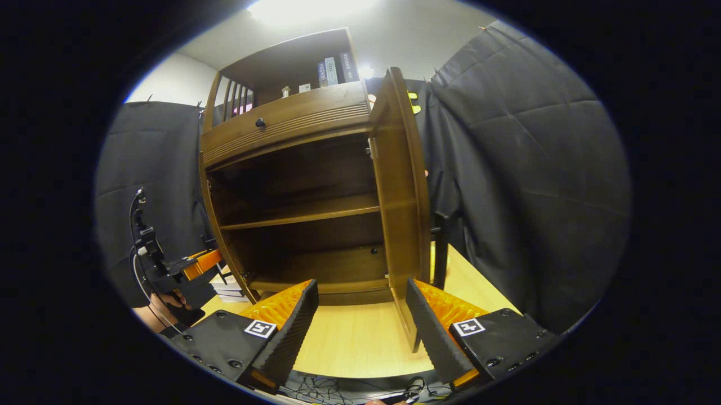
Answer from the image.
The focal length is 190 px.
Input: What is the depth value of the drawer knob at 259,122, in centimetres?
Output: 39.0 centimetres or so.
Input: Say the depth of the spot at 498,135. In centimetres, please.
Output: The camera is 61.5 centimetres from the spot at 498,135.
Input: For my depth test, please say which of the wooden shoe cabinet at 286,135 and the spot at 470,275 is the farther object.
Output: The spot at 470,275 is further away.
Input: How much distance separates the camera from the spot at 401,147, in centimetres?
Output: 17.1 centimetres or so.
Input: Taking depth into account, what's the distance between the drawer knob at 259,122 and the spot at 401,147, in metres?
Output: Close to 0.436 metres.
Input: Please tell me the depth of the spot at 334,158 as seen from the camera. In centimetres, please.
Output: Depth: 81.7 centimetres.
